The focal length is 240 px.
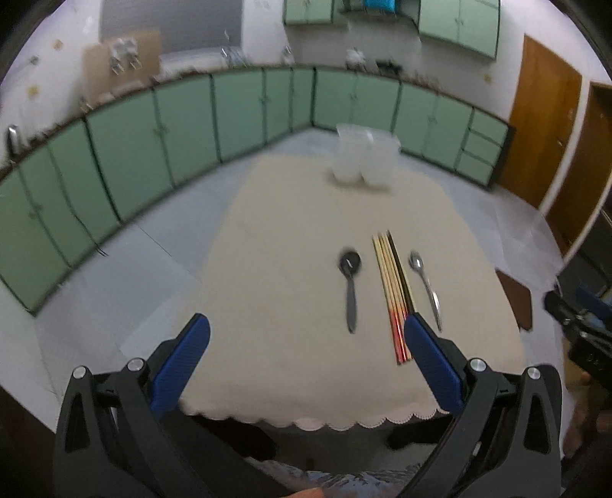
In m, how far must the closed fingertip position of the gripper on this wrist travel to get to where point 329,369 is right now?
0.17

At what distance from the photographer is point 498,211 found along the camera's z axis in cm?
160.3

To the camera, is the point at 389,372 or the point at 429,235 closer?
the point at 389,372

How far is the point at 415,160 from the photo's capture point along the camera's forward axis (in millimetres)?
2088

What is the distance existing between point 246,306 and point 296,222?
19.4 cm

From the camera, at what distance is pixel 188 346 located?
0.09 meters

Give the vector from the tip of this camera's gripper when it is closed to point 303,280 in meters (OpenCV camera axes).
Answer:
(-0.004, 0.008, 0.217)

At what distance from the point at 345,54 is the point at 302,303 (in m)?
3.09

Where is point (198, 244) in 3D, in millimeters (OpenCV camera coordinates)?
(-542, -35, 1088)

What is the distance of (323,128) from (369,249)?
8.125ft

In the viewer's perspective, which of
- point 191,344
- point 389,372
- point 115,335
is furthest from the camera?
point 115,335

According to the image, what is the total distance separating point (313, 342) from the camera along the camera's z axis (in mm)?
280

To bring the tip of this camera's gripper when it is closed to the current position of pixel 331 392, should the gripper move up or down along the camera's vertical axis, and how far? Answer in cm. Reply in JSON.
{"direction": "down", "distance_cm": 12.7}

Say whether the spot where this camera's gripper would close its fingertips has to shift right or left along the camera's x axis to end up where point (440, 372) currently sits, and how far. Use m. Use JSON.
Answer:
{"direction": "right", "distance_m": 0.052}

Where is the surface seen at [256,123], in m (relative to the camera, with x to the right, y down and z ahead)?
(-0.423, -1.069, 1.732)

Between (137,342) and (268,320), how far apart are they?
78.2 centimetres

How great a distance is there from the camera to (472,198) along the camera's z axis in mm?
1670

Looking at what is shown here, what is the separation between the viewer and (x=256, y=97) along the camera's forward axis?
1.57 m

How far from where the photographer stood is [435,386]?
0.07 metres

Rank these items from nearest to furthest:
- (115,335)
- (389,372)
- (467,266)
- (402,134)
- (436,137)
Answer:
(389,372)
(467,266)
(115,335)
(436,137)
(402,134)

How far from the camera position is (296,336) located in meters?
0.28

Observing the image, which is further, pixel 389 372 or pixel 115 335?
pixel 115 335

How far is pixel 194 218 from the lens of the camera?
4.016 feet

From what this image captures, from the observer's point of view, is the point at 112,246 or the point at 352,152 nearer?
the point at 352,152

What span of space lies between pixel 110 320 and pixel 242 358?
0.93 metres

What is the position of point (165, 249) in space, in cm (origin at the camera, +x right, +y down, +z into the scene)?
(-72.3, -1.2, 104.8)

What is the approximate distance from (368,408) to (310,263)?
0.23 metres
